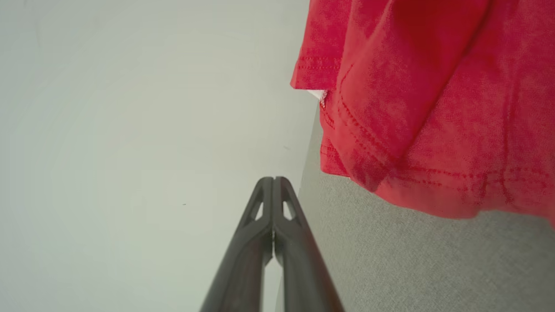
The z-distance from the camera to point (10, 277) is 0.72 meters.
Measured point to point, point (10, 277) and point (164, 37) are 0.78 meters apart.
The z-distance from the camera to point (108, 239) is 0.73 meters.
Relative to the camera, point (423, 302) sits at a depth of 0.17 meters.
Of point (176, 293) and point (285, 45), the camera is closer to point (285, 45).
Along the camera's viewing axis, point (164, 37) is 0.51 meters out.
